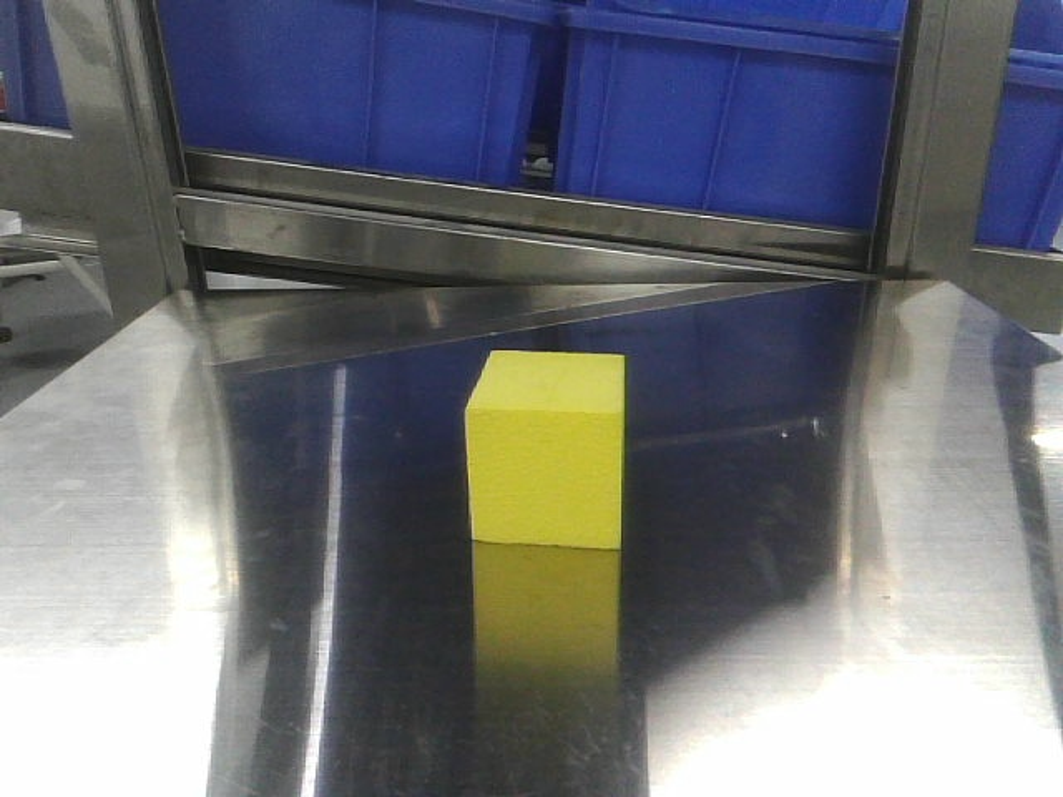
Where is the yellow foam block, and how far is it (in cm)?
(545, 429), 30.7 cm
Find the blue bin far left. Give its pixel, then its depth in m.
(34, 95), 0.713 m
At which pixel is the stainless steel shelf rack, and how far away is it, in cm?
(323, 303), 68.0 cm
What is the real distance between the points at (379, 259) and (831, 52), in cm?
40.9
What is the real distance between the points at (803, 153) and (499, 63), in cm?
27.3
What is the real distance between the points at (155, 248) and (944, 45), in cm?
62.1
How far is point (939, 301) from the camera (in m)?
0.662
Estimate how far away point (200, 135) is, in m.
0.725
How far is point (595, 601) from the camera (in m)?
0.331
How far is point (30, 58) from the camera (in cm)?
69.7
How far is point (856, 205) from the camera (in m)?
0.724
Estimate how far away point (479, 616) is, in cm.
34.3
